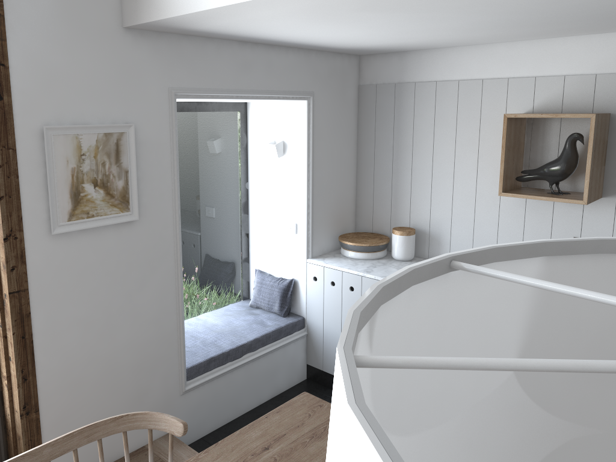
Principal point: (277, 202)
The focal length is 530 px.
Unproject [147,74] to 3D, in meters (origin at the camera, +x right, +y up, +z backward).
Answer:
(-0.64, 0.63, -2.60)

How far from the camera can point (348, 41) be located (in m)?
3.03

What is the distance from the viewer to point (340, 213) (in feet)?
12.8

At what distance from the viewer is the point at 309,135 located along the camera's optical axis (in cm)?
355

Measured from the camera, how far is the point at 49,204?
7.63 feet

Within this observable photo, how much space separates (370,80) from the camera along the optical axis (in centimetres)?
381

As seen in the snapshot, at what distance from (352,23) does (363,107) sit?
1480 millimetres

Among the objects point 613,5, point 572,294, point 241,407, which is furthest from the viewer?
point 241,407

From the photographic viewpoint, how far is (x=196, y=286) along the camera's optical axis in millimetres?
3755

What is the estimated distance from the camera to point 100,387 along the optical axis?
2.61 m

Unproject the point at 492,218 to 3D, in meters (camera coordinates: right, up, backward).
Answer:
(1.34, -0.10, -3.31)

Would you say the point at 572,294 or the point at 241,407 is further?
the point at 241,407

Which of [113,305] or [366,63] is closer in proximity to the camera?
[113,305]

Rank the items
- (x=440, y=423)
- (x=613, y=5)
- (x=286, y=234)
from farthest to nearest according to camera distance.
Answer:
(x=286, y=234) → (x=613, y=5) → (x=440, y=423)

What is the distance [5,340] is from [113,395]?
624 millimetres

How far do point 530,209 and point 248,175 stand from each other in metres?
1.92

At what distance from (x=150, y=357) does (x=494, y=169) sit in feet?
7.52

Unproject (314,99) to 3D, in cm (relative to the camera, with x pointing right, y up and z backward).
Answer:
(25, 69, -354)

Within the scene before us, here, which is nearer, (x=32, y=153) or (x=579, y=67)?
(x=32, y=153)

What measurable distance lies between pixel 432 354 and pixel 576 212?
3065 millimetres

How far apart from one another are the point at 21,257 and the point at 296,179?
1888 mm

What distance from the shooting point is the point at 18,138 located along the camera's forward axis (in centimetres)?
220

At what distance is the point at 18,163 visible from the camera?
2.22 metres
